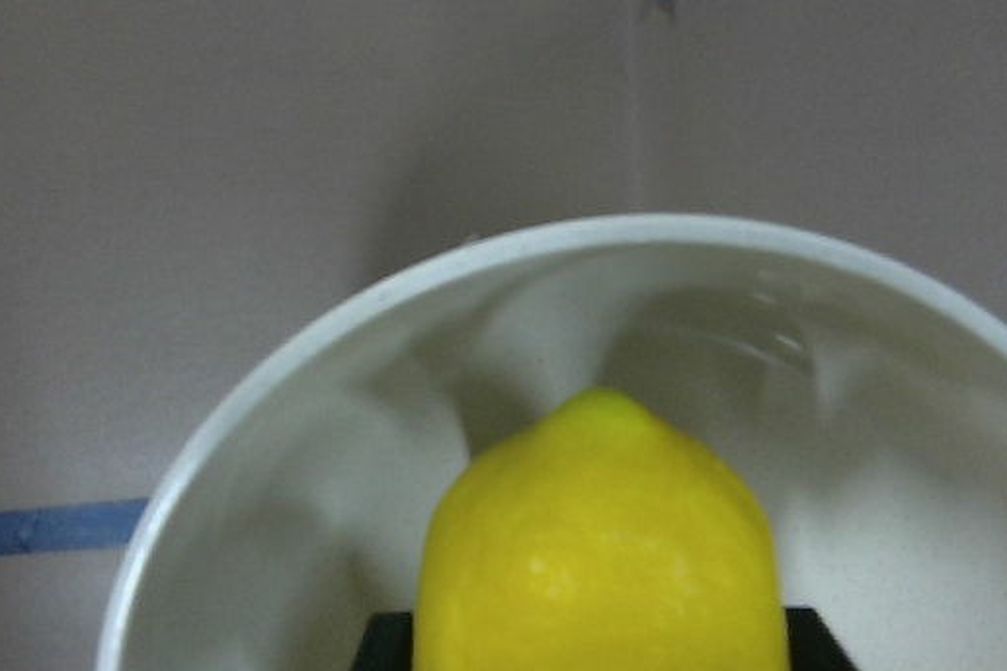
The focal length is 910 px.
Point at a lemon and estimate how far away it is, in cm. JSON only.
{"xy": [604, 640], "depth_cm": 12.4}
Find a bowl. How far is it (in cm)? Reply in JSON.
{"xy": [955, 504], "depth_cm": 19.1}
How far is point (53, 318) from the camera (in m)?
0.185
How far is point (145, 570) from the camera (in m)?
0.123
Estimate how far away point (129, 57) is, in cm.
17.4
